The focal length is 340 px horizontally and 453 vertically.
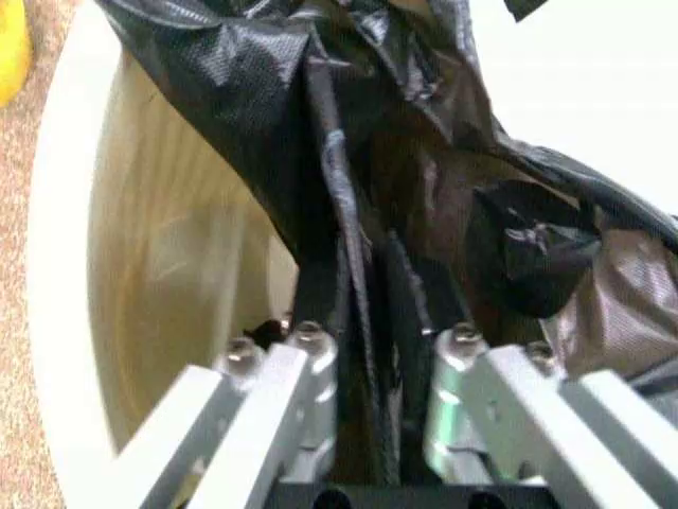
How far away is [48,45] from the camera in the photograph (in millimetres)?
313

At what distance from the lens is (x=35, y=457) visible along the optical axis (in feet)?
0.881

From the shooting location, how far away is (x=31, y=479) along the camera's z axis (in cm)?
26.6
